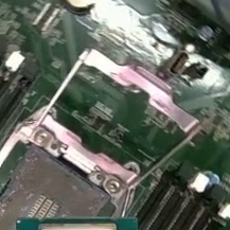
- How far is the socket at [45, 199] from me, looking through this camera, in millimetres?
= 226
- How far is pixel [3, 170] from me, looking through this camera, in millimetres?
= 223
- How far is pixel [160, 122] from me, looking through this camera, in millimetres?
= 242
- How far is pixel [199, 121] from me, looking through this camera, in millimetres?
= 246
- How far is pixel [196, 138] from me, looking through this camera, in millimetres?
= 245
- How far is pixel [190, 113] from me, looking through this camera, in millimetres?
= 245
